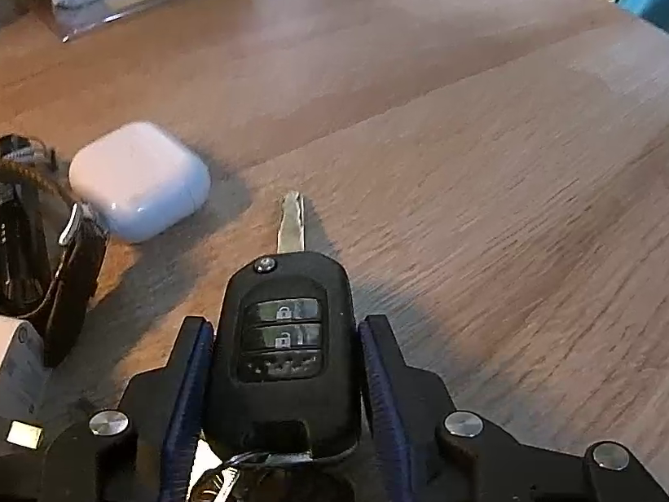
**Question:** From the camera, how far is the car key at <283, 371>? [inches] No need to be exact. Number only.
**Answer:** 4

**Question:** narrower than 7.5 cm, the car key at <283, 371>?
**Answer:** Yep.

